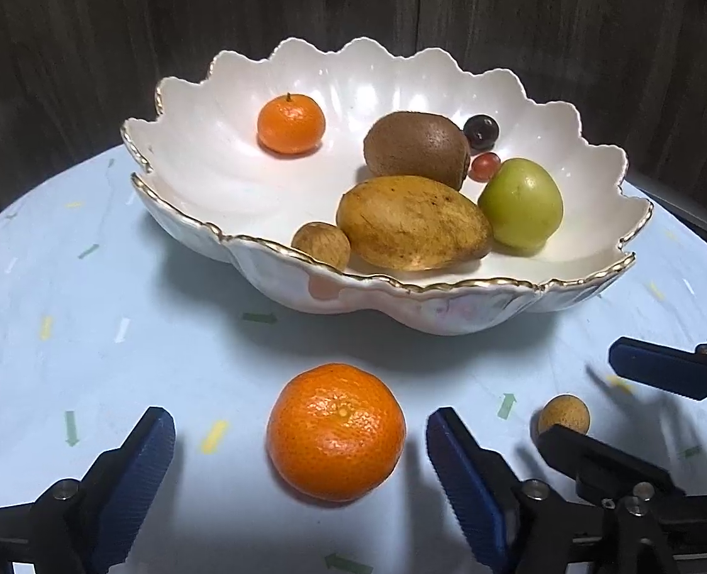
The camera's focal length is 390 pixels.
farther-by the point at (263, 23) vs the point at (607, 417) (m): 0.270
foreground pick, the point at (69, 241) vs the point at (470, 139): point at (69, 241)
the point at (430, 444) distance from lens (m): 0.113
